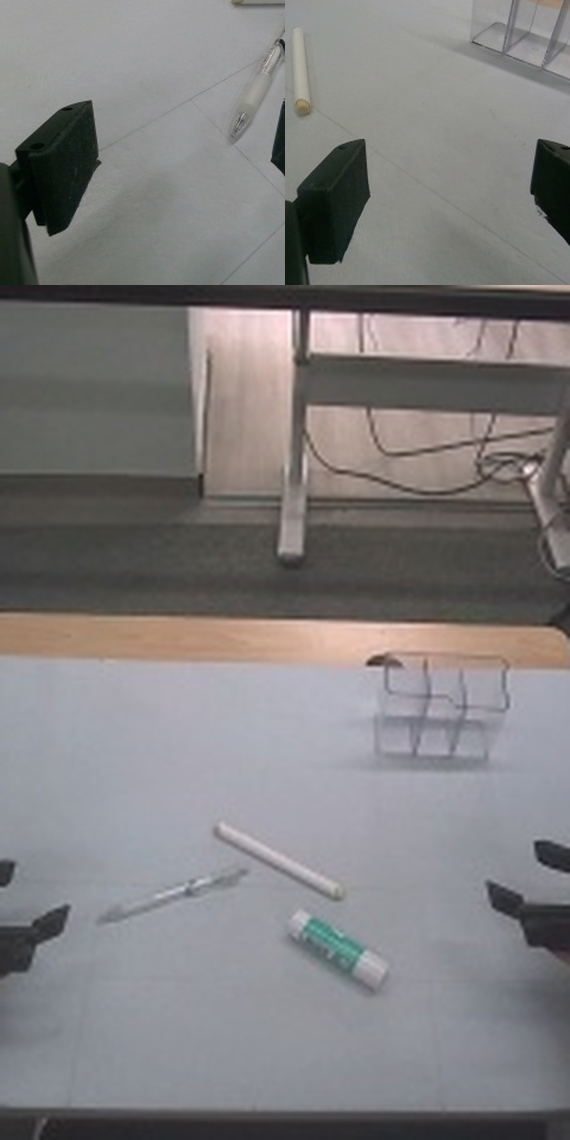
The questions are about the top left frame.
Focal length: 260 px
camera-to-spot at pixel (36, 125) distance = 6 inches.
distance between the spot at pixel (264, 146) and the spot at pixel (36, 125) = 5 inches.
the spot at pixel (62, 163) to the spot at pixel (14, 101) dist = 4 inches.
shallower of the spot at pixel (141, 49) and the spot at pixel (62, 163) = The spot at pixel (62, 163).
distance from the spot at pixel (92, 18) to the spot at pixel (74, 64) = 2 inches.
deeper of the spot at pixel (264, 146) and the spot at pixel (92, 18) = The spot at pixel (92, 18).
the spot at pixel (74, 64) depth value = 7 inches.
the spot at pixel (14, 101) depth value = 7 inches.
